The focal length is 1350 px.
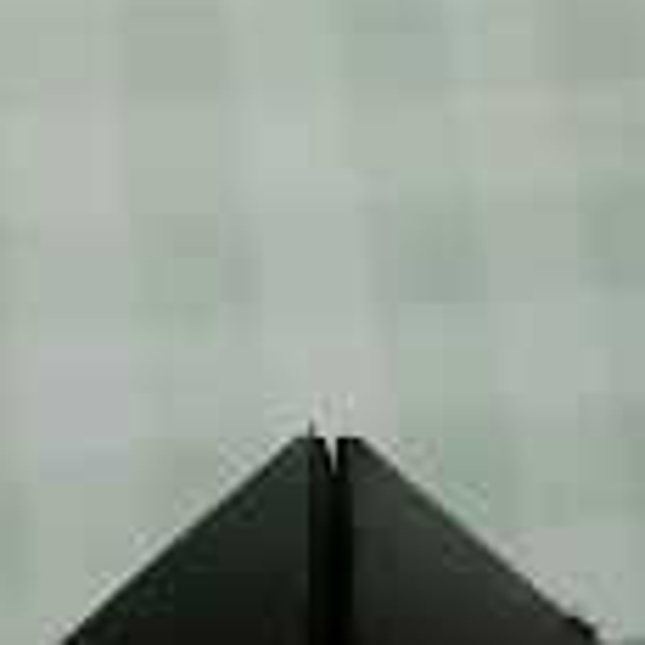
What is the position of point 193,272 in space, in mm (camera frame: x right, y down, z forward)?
(-41, -16, 430)

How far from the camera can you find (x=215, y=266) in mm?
432

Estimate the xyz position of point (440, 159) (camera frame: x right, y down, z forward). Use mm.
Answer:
(40, -55, 457)

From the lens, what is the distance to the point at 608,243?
0.464 metres

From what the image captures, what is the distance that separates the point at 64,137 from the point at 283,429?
0.381 feet

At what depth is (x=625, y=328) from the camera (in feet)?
1.502

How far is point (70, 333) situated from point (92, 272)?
0.069 ft

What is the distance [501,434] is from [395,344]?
0.149ft

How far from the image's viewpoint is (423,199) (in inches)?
17.82

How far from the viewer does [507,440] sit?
44.0 centimetres

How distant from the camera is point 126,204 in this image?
43.0 centimetres

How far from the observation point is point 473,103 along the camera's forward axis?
0.465 meters

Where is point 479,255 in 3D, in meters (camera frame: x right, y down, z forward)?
(0.053, -0.023, 0.452)

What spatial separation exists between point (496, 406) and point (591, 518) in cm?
4.8

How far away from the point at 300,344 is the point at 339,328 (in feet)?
0.047

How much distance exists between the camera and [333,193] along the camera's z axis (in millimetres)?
446

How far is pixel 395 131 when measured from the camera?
0.456 meters

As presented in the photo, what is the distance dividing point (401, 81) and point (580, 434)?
0.134 metres
